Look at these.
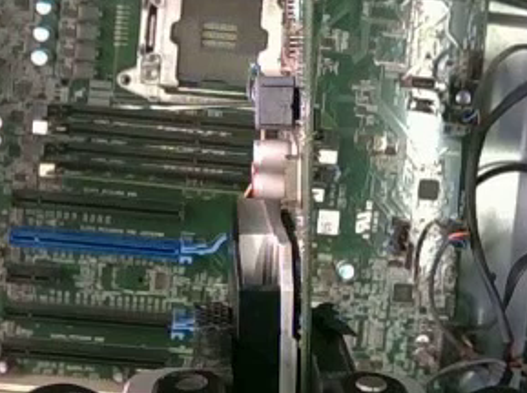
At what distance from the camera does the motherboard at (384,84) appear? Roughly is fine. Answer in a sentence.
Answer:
The z-distance from the camera to the motherboard at (384,84) is 38 centimeters.
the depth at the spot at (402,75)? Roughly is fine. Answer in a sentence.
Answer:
The estimated depth of the spot at (402,75) from the camera is 38 centimeters.
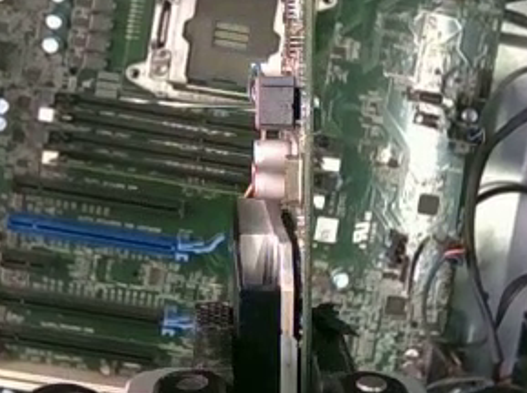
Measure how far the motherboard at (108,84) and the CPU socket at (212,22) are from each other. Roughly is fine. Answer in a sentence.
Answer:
The segment joining the motherboard at (108,84) and the CPU socket at (212,22) has a length of 6 centimeters.
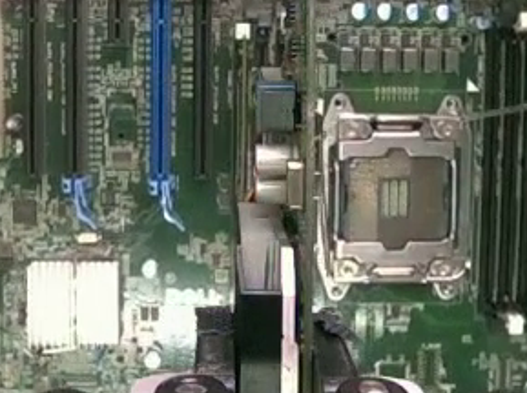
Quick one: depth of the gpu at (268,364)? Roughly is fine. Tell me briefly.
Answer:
The gpu at (268,364) is at a depth of 13 centimeters.
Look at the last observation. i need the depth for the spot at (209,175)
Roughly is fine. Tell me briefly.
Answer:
The camera depth at the spot at (209,175) is 35 centimeters.
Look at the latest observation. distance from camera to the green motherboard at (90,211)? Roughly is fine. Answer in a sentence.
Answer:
The estimated depth of the green motherboard at (90,211) from the camera is 35 centimeters.
